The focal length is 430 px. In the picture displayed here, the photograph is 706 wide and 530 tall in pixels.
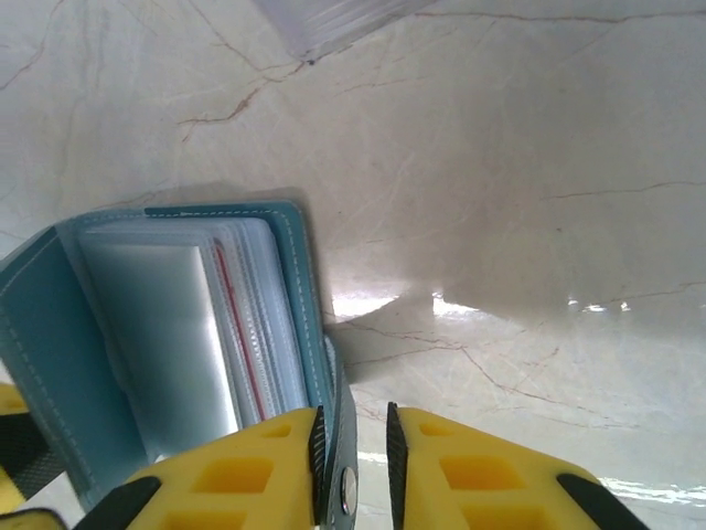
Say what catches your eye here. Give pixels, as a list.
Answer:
- snap strap (344,442)

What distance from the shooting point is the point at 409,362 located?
12.9 centimetres

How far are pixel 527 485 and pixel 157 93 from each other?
0.430ft

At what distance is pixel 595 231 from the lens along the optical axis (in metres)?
0.097

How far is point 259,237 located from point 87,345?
0.192ft

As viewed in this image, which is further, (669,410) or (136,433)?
(136,433)

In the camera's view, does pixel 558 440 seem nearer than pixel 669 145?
No

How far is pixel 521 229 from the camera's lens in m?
0.103

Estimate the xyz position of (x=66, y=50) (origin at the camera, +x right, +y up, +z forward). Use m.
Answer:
(-0.086, 0.066, 0.131)

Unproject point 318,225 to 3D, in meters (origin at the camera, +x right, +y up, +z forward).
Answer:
(-0.008, 0.011, 0.122)

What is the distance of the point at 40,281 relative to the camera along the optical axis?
0.111 metres

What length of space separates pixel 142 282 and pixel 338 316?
5.6 cm

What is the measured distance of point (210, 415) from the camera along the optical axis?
0.130 meters

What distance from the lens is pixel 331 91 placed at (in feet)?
0.349

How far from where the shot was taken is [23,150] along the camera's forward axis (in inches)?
6.08

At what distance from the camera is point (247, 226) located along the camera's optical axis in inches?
4.49

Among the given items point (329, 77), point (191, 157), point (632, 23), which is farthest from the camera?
point (191, 157)
